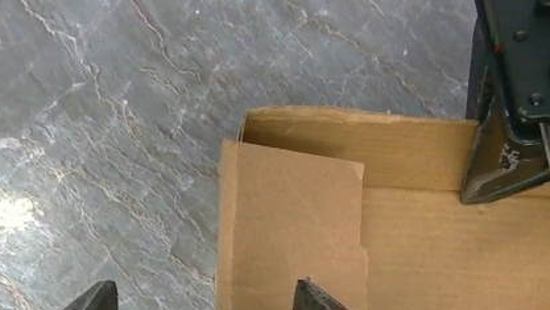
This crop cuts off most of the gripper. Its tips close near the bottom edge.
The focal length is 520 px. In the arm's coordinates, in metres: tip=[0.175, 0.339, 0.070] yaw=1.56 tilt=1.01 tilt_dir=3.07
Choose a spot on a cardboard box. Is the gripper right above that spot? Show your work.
Cardboard box: pixel (513, 290)
Where the gripper would land: (190, 296)
Error right in the image ≈ 0.136 m
Error up in the image ≈ 0.000 m
Image right, in the arm's axes = (cos(yaw), sin(yaw)) = (cos(1.56), sin(1.56)) = (0.011, 1.000)
Image up, in the arm's axes = (-sin(yaw), cos(yaw)) = (-1.000, 0.011)
Move = error right · image right + error up · image up = 0.136 · (0.011, 1.000) + 0.000 · (-1.000, 0.011) = (0.001, 0.136) m
New position = tip + move = (0.175, 0.339) + (0.001, 0.136) = (0.176, 0.475) m
Length of the move = √(0.001² + 0.136²) = 0.136 m
Lined up (within 0.02 m)? 0.136 ≥ 0.02, so no
